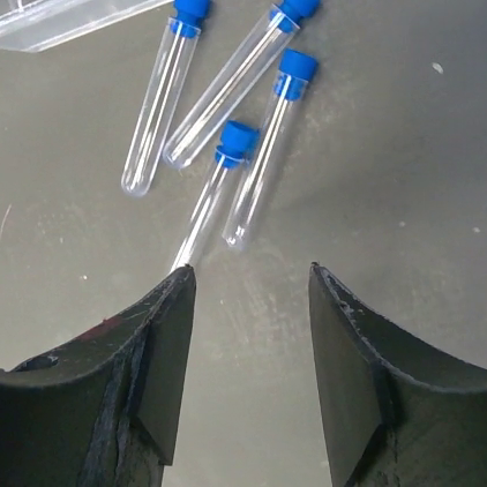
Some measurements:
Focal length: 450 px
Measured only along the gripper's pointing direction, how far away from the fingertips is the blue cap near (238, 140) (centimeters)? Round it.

6 cm.

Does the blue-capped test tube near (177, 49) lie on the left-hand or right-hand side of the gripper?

Left.

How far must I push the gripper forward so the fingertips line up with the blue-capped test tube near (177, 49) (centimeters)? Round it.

9 cm.

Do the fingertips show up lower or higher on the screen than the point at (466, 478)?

Higher.

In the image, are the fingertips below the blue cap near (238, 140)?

Yes.

